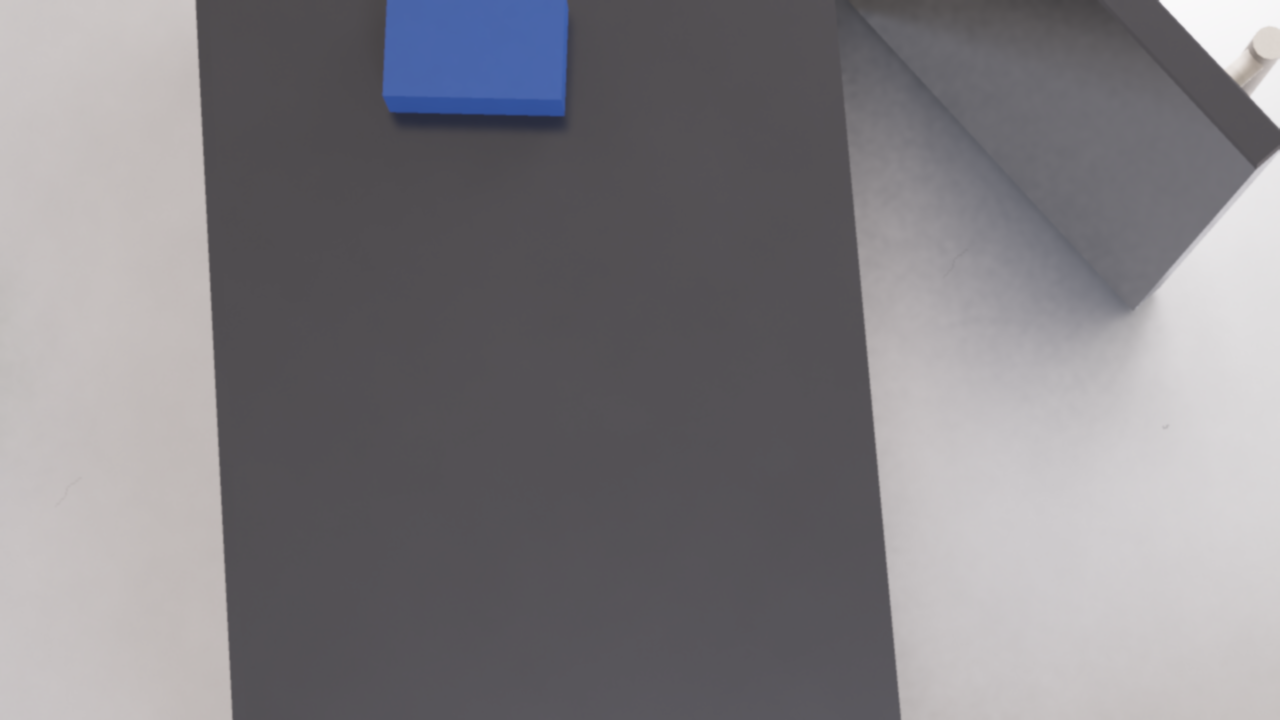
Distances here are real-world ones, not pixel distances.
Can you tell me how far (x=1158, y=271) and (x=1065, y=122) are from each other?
0.239ft

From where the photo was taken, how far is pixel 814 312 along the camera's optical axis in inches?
31.38

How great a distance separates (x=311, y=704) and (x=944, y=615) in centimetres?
31.6

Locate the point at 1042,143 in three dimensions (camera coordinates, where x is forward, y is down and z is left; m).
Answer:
(0.971, -0.078, -0.146)

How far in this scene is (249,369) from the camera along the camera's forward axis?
2.619ft

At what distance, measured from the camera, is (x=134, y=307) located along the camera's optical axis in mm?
1044

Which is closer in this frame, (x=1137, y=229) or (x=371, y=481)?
(x=371, y=481)

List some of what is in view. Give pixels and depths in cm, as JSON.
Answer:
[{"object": "block", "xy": [476, 56], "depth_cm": 79.3}]

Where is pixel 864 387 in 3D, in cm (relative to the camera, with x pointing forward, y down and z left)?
(79.3, 0.8, -6.6)

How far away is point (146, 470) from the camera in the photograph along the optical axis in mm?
1033

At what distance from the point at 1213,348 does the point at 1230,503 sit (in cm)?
6.0

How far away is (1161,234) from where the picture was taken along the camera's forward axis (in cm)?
92.9

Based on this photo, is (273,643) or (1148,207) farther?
(1148,207)

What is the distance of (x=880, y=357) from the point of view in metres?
1.034

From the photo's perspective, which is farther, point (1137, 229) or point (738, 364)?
point (1137, 229)

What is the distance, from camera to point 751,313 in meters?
0.798

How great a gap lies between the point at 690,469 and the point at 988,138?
0.290m

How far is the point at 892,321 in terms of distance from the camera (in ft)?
3.400
